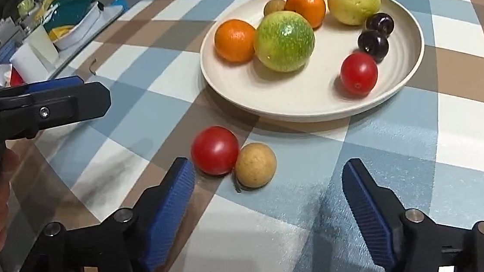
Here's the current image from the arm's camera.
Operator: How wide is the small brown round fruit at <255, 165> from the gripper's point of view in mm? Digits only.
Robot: 23
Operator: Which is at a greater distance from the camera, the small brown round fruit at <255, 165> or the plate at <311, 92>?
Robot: plate
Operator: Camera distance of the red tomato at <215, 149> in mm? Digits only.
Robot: 158
